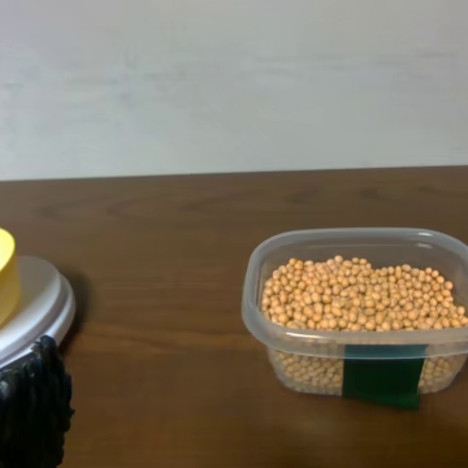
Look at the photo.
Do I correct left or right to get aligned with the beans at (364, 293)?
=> Right for the beans at (364, 293).
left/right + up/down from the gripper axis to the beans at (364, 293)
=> Shift 6.5 cm to the right and 8.8 cm down.
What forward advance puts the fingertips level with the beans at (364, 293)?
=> The beans at (364, 293): 17.6 cm.
